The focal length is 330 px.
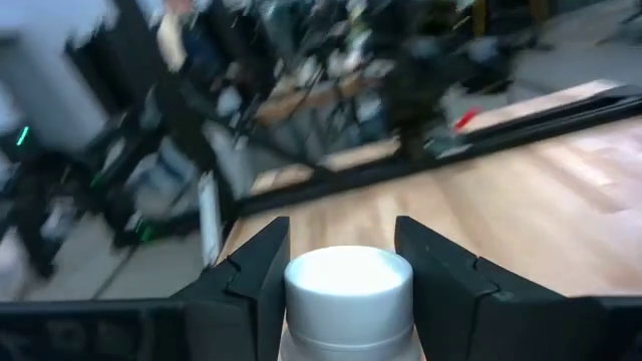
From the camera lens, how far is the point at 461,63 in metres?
0.322

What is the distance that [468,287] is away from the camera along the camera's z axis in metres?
0.063

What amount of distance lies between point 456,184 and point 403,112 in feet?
0.461

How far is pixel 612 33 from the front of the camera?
2784mm

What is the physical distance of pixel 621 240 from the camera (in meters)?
0.327

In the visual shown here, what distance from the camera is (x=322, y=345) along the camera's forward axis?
0.266 ft

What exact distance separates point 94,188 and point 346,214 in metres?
0.469

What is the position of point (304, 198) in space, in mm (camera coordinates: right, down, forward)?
(-24, 33, 612)

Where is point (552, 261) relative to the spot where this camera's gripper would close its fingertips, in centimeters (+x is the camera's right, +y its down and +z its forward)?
(23.1, 6.5, 22.3)

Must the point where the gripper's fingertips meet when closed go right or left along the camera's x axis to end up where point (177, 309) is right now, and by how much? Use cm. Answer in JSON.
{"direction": "left", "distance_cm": 2.7}

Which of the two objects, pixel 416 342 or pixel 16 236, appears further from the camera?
pixel 16 236

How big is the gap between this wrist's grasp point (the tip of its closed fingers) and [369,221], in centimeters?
39.9

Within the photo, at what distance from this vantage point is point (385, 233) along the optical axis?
461mm

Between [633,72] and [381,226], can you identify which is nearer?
[381,226]

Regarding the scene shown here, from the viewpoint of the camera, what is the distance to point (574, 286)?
301mm

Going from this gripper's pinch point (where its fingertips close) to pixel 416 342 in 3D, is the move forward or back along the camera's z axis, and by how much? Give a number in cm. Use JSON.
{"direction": "back", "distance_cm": 2.2}

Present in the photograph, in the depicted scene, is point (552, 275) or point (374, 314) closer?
point (374, 314)

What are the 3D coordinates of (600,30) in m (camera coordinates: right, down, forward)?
(2.539, -1.342, 2.902)

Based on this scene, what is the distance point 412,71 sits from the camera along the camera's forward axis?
336 mm

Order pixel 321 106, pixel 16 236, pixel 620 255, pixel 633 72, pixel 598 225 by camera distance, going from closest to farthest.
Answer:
pixel 620 255
pixel 598 225
pixel 16 236
pixel 321 106
pixel 633 72

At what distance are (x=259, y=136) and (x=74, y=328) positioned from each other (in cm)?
54.8

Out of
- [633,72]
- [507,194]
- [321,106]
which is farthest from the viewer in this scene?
[633,72]

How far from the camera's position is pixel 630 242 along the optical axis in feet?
1.060

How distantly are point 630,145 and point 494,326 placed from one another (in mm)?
567

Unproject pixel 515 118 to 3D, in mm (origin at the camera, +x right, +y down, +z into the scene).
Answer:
(362, -113, 593)

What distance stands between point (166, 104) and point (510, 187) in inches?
21.30

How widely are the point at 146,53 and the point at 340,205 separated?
38.9cm
